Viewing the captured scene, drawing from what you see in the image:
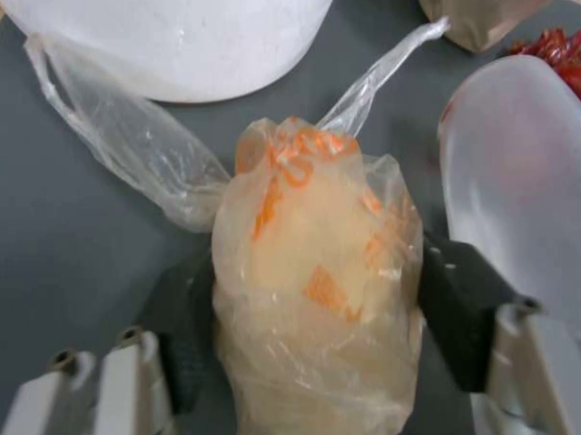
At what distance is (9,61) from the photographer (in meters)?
0.14

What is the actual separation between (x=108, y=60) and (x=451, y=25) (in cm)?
23.1

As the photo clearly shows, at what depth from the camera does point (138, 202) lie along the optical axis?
138mm

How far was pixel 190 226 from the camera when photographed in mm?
140

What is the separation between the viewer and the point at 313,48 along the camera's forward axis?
20.2 centimetres

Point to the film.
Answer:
(124, 145)

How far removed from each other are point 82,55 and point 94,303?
0.08 m

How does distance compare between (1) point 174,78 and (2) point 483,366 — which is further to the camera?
(1) point 174,78

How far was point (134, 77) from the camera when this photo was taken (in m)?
0.14

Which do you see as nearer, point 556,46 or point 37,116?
point 37,116

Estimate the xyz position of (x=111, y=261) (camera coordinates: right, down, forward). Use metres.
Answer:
(-0.073, 0.013, 0.125)

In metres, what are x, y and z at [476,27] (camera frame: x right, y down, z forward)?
(0.132, -0.101, 0.224)

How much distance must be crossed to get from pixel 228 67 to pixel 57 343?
110 mm

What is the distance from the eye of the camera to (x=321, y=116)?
18.2 cm

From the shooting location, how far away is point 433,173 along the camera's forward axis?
191mm

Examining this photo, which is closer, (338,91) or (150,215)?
(150,215)

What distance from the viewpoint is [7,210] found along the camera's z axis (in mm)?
121

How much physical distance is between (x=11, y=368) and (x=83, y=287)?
2.9 cm
